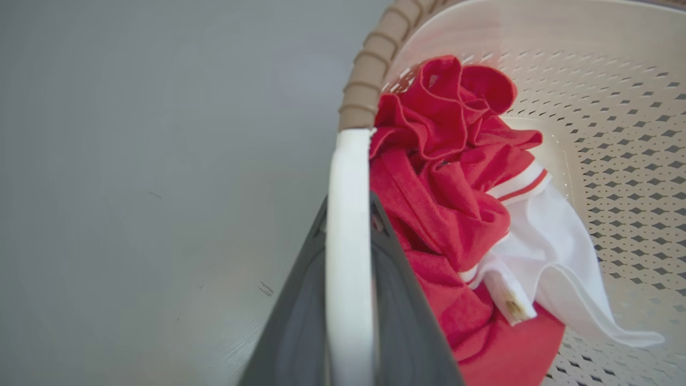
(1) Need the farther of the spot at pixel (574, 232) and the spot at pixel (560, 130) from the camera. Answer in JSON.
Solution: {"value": "spot at pixel (560, 130)"}
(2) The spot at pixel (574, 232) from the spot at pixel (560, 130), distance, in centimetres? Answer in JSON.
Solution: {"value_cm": 13.9}
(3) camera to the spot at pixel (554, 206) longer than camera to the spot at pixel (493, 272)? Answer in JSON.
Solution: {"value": true}
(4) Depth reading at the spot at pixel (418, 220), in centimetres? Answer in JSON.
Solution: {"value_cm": 11.1}
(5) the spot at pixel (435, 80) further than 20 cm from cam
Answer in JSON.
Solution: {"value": false}
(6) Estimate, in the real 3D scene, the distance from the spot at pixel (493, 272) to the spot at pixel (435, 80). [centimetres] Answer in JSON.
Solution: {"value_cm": 9.9}
